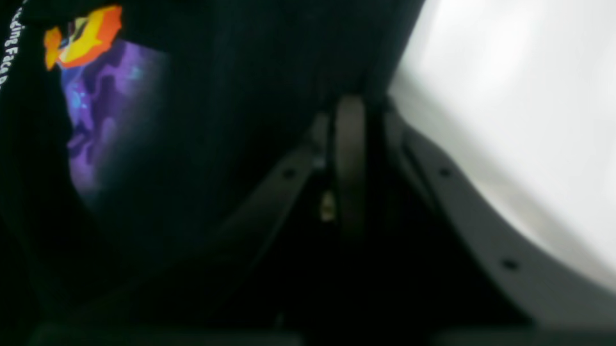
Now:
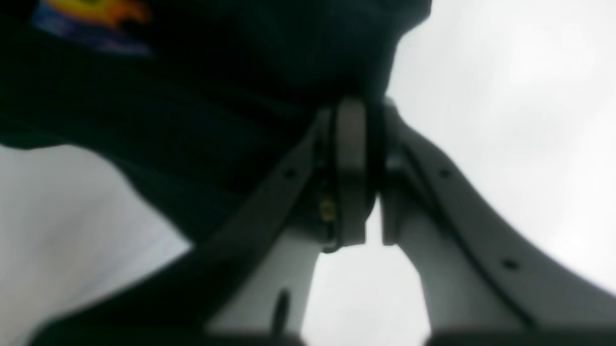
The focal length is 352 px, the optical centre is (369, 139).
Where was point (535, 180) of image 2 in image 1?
out of view
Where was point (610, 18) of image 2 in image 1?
out of view
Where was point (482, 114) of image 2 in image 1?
out of view
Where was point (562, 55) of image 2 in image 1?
out of view
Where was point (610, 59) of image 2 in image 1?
out of view
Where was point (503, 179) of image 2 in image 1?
out of view
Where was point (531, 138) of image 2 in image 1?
out of view
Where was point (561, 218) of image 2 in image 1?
out of view
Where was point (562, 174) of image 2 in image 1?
out of view
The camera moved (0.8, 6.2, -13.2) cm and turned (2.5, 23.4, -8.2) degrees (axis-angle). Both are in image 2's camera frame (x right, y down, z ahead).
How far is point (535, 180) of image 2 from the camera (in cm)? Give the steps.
Match in image 1: out of view, so can't triangulate
Depth ≈ 24.3 cm
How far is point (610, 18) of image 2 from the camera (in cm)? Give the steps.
Match in image 1: out of view, so can't triangulate
Depth ≈ 26.2 cm
